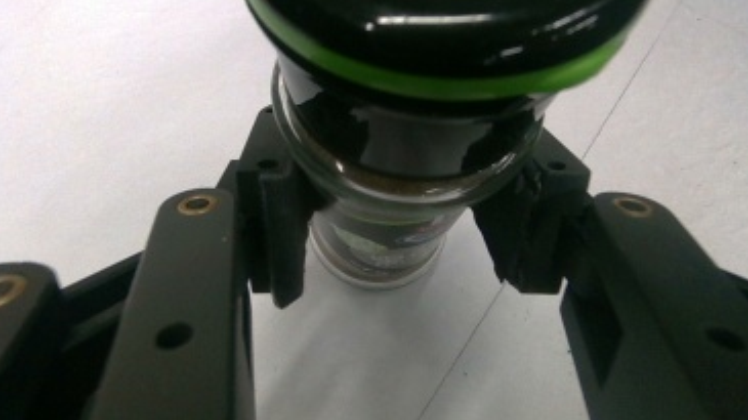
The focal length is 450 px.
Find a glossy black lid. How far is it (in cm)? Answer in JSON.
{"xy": [458, 7], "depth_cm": 3.3}
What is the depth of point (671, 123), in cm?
16.0
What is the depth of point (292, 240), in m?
0.070
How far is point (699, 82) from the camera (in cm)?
16.8
